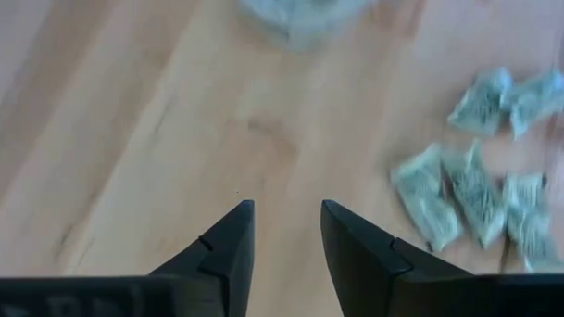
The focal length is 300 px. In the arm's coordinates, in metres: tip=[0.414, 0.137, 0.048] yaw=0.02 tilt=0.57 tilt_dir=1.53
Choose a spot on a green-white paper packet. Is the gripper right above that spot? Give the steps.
Green-white paper packet: at (478, 116)
Going straight down, the gripper lands at: (279, 221)
Offset right in the picture: about 0.119 m
Offset up in the picture: about 0.062 m
Picture right, in the arm's axes = (cos(yaw), sin(yaw)) = (cos(0.02), sin(0.02)) = (1.000, 0.020)
Picture up, in the arm's axes = (-sin(yaw), cos(yaw)) = (-0.020, 1.000)
Move = offset right * picture right + offset up * picture up = 0.119 * (1.000, 0.020) + 0.062 * (-0.020, 1.000) = (0.118, 0.064) m
Target = tip + move = (0.414, 0.137) + (0.118, 0.064) = (0.532, 0.201) m
Distance to move = sqrt(0.118^2 + 0.064^2) = 0.134 m
Lined up (within 0.02 m)? 0.134 >= 0.02, so no
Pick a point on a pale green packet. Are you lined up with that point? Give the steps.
Pale green packet: at (417, 180)
Going straight down, the gripper lands at: (279, 221)
Offset right in the picture: about 0.077 m
Offset up in the picture: about 0.023 m
Picture right, in the arm's axes = (cos(yaw), sin(yaw)) = (cos(0.02), sin(0.02)) = (1.000, 0.020)
Picture up, in the arm's axes = (-sin(yaw), cos(yaw)) = (-0.020, 1.000)
Move = offset right * picture right + offset up * picture up = 0.077 * (1.000, 0.020) + 0.023 * (-0.020, 1.000) = (0.077, 0.025) m
Target = tip + move = (0.414, 0.137) + (0.077, 0.025) = (0.491, 0.162) m
Distance to move = sqrt(0.077^2 + 0.025^2) = 0.081 m
Lined up (within 0.02 m)? 0.081 >= 0.02, so no
